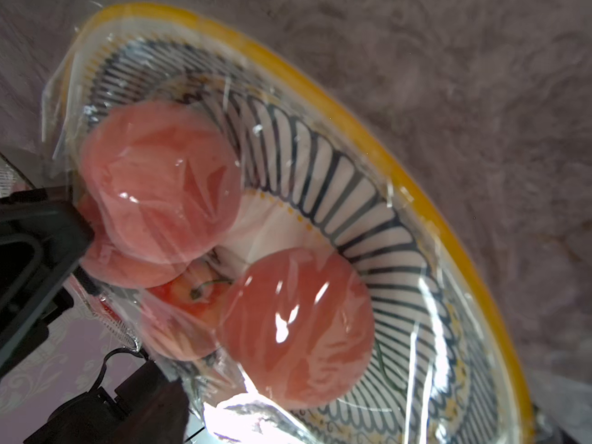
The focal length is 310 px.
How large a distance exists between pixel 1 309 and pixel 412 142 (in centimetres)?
13.4

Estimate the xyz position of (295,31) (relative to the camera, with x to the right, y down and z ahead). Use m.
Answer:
(0.000, -0.052, 0.090)

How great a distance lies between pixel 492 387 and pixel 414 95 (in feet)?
0.253

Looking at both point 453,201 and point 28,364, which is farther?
point 28,364

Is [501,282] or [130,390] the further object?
[130,390]

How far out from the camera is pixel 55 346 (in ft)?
2.113

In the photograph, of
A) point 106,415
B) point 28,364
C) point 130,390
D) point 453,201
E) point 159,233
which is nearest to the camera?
point 453,201

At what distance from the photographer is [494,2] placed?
5.8 cm

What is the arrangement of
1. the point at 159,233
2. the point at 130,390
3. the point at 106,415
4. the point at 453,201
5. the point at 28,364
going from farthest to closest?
1. the point at 28,364
2. the point at 130,390
3. the point at 106,415
4. the point at 159,233
5. the point at 453,201

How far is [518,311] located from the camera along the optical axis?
84 mm

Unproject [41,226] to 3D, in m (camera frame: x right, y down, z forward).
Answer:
(-0.080, 0.001, 0.108)

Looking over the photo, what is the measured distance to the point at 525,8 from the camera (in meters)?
0.055

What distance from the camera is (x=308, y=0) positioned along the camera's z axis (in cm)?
8.3

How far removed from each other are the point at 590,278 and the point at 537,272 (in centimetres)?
1.1

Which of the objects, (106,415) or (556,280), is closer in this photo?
(556,280)

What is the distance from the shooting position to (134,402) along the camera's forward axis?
414mm

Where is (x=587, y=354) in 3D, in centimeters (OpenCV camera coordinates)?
(8.2, 3.5, 7.6)

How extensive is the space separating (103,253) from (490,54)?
0.134 meters

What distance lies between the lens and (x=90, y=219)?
116 mm

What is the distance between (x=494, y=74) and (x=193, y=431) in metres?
0.747

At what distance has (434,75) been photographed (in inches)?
2.78

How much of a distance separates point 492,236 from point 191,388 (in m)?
0.184

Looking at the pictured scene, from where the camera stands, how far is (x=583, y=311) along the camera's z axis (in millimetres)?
72
